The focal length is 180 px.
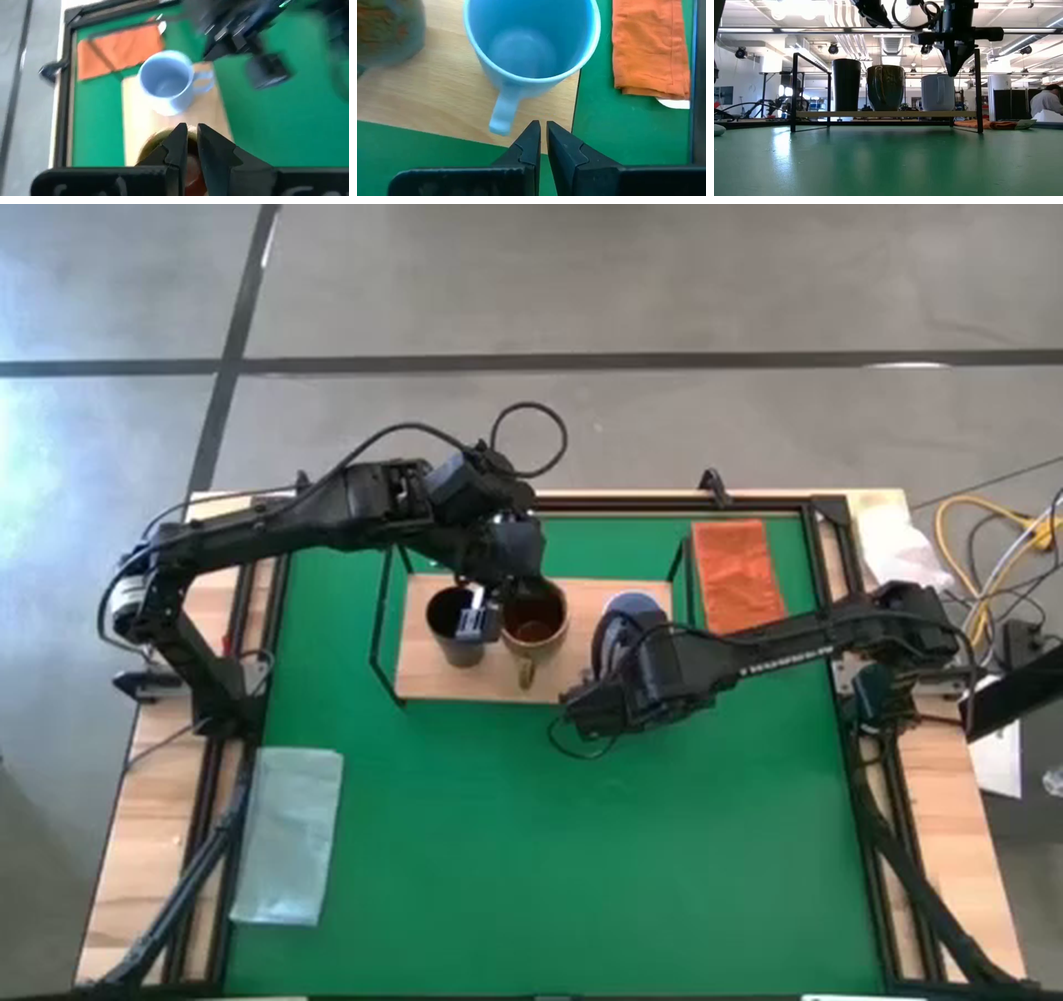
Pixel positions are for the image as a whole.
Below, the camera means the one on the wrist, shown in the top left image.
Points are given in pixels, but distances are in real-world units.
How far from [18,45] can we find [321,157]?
2.452 m

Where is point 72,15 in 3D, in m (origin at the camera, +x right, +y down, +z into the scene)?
(-0.314, -0.254, 0.528)

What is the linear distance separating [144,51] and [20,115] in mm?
1619

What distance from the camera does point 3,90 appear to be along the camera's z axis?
5.241 ft

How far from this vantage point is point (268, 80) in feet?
0.574

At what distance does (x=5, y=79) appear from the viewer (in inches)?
64.61

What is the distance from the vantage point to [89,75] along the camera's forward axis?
450 millimetres

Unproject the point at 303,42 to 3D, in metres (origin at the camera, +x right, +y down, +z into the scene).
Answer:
(0.304, -0.137, 0.415)

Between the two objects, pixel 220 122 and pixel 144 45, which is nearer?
pixel 220 122

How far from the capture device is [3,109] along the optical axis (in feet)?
4.980

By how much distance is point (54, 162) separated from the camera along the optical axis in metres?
0.379

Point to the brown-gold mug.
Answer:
(151,144)

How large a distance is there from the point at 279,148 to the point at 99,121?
1.277 ft

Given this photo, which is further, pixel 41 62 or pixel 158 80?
pixel 41 62

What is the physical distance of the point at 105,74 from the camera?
0.454 meters

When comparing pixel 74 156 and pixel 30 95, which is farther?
pixel 30 95

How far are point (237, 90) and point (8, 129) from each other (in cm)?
186.6

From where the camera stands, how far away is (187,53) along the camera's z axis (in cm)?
44.7
